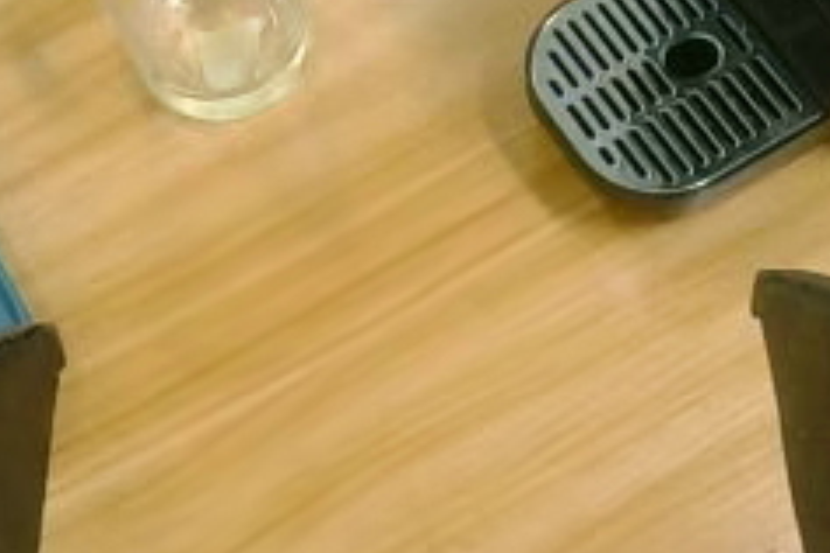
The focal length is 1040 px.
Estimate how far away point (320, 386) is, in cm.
34.5
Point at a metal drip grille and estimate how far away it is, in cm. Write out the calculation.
Location: (646, 75)
Opposite edges: (577, 153), (741, 22)
Size in pixels = √((741 − 577)² + (153 − 22)²) = 210 px
Physical size ≈ 7.2 cm
Distance = focal length × physical size / size in pixels = 1040 × 7.2 / 210 = 35.7 cm
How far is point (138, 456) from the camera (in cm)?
34.2
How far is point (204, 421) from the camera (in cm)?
34.4
